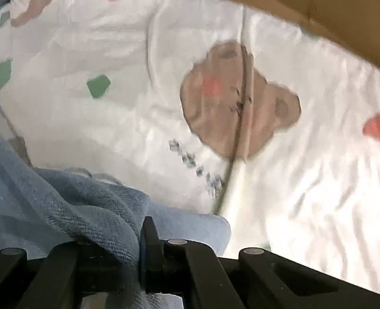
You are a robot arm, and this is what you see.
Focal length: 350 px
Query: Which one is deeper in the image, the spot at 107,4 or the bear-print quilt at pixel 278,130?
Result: The spot at 107,4
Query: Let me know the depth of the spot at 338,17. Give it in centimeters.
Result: 56.6 cm
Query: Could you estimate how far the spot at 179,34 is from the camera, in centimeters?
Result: 59.5 cm
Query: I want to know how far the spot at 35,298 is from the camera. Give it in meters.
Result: 0.064 m
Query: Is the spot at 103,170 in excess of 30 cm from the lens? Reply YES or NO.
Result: YES
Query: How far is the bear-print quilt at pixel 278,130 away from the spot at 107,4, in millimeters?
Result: 413 mm
